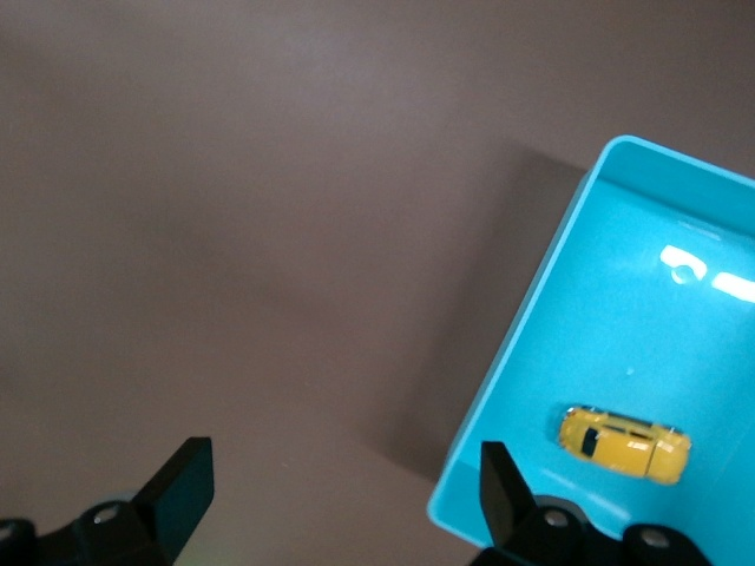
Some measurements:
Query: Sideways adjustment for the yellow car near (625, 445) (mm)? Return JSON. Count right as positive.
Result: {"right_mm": 222}
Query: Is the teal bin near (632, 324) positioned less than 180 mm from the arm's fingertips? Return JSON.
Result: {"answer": false}
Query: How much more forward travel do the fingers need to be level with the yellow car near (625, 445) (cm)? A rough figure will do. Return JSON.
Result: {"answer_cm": 21}
